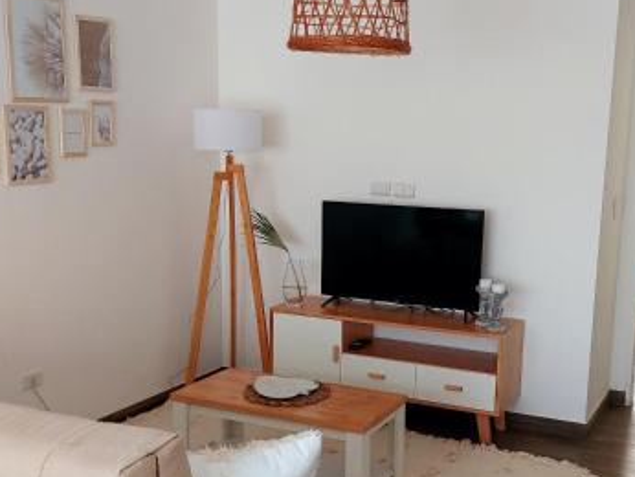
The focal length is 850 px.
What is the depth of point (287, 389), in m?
3.709
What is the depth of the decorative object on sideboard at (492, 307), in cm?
445.3
